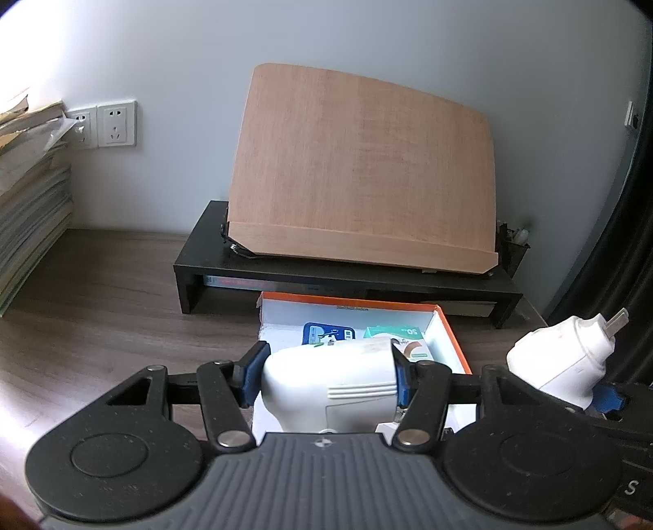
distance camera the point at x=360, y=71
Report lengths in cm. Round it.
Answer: That's 40 centimeters.
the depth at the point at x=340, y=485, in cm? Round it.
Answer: Looks like 5 centimeters.
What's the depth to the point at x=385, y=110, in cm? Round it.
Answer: Around 38 centimeters.
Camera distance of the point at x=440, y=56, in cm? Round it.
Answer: About 38 centimeters from the camera.
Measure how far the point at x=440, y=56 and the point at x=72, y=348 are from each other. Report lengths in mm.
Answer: Straight line: 687 millimeters.
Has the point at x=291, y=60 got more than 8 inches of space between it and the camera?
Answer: Yep.
